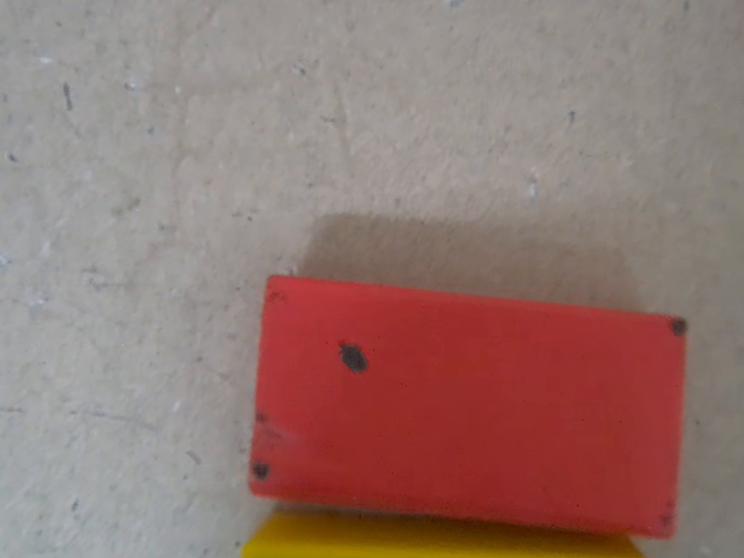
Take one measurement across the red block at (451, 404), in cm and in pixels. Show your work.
Actual span ≈ 5.9 cm
Opposite edges: (257, 386), (680, 427)
Apparent span = √((680 − 257)² + (427 − 386)²) = 425 px
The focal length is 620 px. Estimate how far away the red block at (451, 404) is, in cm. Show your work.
Distance = focal length × actual span / apparent span = 620 × 5.9 / 425 = 8.6 cm
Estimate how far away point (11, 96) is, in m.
0.104
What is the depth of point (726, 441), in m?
0.100
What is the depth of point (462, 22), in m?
0.104
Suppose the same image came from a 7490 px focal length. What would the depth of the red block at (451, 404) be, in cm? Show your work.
Distance = focal length × actual span / apparent span = 7490 × 5.9 / 425 = 104.0 cm
